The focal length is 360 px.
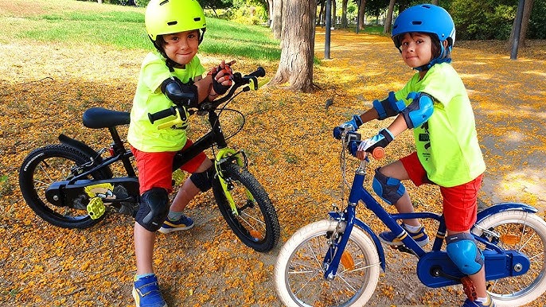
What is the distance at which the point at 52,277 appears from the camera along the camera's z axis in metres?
2.62

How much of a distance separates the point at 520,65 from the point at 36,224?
12346mm

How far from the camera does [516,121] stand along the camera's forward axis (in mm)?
5836

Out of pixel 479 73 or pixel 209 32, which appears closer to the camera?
pixel 479 73

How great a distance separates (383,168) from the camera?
8.02ft

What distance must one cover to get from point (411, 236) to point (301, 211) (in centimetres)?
108

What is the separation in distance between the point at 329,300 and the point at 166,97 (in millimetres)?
1717

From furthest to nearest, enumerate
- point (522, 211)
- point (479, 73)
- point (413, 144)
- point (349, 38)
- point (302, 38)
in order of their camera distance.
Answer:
point (349, 38) > point (479, 73) > point (302, 38) > point (413, 144) > point (522, 211)

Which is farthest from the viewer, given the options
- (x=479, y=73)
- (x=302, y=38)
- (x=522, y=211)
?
(x=479, y=73)

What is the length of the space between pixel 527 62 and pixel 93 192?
12752mm

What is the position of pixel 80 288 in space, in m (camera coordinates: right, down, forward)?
(-1.34, 0.94, 2.53)

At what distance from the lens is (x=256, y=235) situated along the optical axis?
2.99 m

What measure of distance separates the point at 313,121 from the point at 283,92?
146 cm

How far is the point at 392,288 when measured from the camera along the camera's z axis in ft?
8.41

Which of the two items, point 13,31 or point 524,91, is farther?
point 13,31

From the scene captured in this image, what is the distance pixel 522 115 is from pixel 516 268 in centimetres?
481

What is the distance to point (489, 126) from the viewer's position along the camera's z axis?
5656 mm

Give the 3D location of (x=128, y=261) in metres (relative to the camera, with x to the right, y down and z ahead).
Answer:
(-1.11, 0.83, 2.80)

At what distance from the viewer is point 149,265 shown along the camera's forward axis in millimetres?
2467

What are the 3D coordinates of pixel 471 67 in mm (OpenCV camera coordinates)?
(5801, -2523, 10648)

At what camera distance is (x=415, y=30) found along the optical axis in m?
2.05

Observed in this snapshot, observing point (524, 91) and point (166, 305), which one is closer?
point (166, 305)

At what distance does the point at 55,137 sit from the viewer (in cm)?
447
